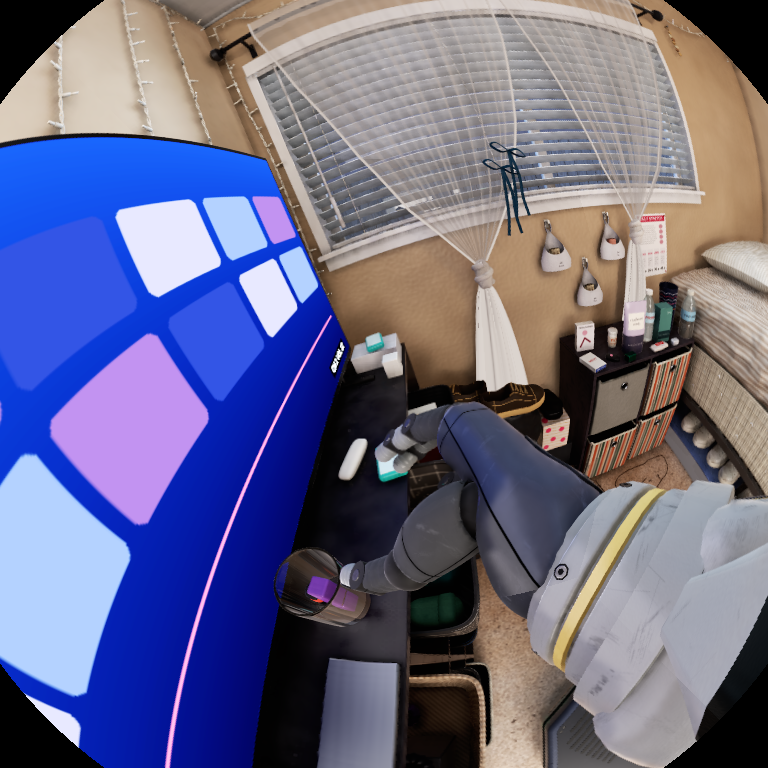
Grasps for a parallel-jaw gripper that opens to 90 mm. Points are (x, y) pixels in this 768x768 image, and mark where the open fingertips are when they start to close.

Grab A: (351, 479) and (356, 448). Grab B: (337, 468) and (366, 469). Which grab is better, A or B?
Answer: B

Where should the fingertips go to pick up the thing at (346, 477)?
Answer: [[337, 463], [371, 463]]

